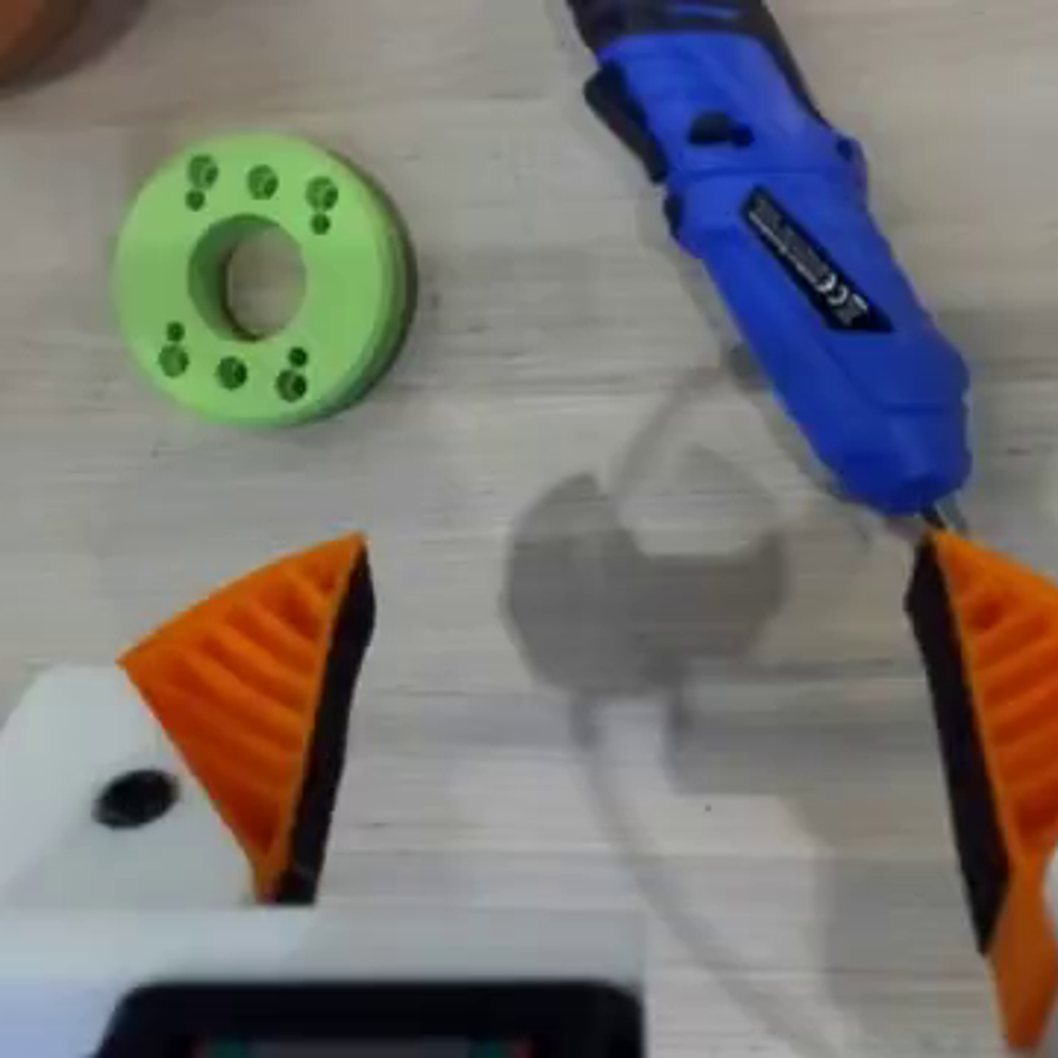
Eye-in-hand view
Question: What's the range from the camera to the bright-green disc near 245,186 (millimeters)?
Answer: approx. 322 mm

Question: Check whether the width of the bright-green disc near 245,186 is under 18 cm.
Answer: yep

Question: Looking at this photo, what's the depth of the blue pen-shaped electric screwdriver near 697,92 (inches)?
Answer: approx. 11.0 in

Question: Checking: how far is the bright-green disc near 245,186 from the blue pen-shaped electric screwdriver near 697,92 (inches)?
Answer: approx. 5.5 in

